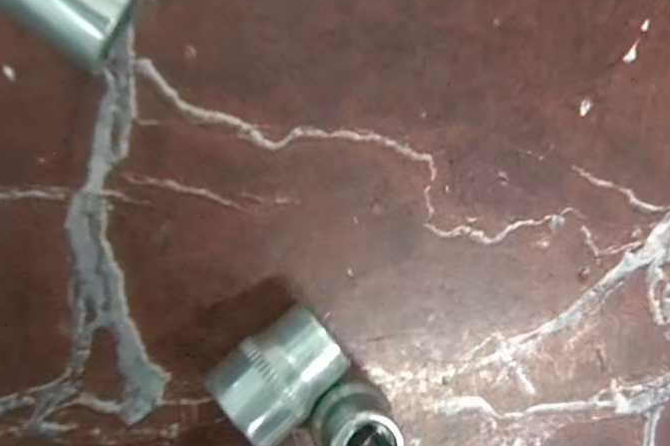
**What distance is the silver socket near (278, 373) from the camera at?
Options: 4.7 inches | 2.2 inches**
4.7 inches

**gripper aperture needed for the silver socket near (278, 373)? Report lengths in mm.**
22 millimetres

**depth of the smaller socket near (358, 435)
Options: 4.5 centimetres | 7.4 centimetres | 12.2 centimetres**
12.2 centimetres

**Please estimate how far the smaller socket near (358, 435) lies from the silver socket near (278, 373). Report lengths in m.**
0.018 metres

